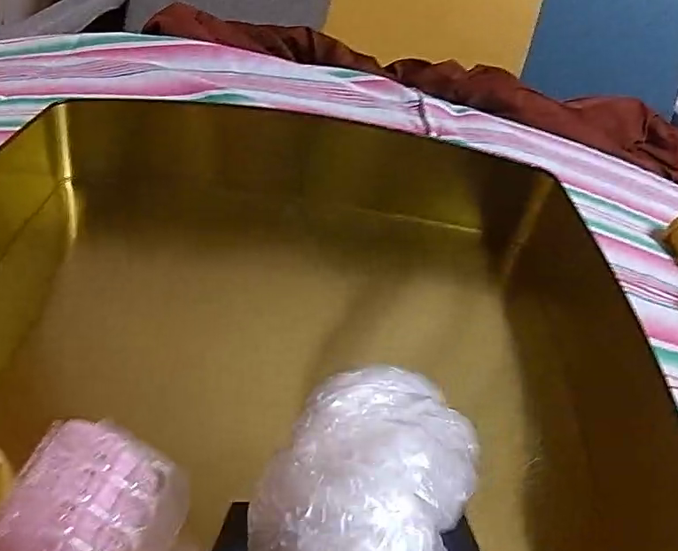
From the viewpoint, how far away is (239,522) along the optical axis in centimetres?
10.5

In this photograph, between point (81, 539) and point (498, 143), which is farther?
point (498, 143)

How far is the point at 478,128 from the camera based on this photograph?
0.47 meters

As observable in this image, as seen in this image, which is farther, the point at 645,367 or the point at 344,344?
the point at 344,344

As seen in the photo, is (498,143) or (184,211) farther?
(498,143)

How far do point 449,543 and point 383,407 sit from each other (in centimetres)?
3.2

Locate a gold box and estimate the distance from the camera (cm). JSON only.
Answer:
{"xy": [259, 252], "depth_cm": 26.1}

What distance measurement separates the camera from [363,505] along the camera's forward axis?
0.309ft

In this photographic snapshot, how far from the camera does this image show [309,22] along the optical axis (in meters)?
0.93

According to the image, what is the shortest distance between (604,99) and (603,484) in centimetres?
66.5

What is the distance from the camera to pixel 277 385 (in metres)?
0.20

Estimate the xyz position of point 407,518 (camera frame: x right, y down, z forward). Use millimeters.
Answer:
(13, 45, 93)

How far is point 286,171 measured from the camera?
291 mm

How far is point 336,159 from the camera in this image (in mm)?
287

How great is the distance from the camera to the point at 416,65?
1.778 feet

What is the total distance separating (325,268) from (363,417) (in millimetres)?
152

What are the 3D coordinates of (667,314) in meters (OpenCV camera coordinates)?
(0.213, 0.017, 0.307)

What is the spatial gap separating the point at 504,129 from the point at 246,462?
41.6 centimetres
